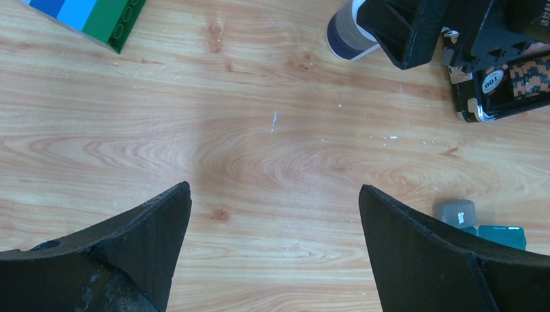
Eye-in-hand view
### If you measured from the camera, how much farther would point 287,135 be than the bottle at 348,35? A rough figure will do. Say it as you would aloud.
Thirty-nine millimetres.

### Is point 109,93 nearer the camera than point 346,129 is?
Yes.

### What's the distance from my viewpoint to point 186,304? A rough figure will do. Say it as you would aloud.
Two hundred eighty-two millimetres.

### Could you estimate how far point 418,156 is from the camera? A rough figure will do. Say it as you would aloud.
Three hundred twenty-two millimetres.

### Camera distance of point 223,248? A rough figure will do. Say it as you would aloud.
Two hundred eighty-seven millimetres.

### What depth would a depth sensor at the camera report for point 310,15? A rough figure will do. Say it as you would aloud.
Two hundred ninety-one millimetres.

